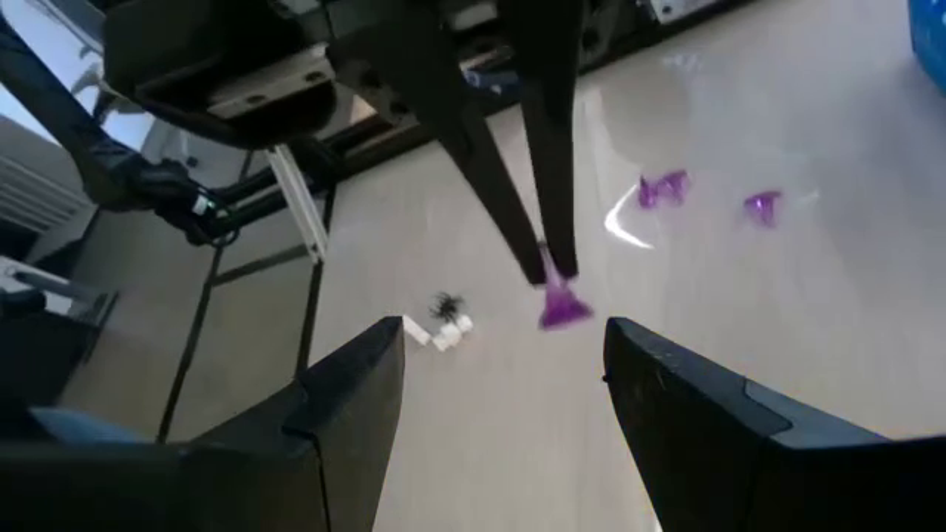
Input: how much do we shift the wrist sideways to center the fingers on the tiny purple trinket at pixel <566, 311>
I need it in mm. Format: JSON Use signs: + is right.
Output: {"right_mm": 15}
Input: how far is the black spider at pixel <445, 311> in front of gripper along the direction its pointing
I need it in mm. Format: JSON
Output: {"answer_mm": 285}
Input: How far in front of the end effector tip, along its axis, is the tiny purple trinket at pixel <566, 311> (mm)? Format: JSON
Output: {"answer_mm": 19}
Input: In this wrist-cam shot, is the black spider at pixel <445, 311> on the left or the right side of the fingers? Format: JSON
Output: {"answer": "left"}
